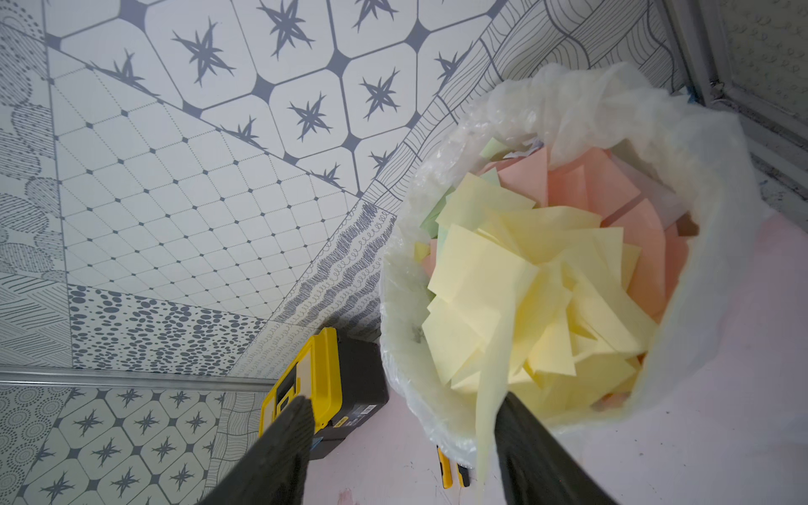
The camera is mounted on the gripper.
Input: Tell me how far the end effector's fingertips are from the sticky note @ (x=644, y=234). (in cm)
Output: Approx. 15.1 cm
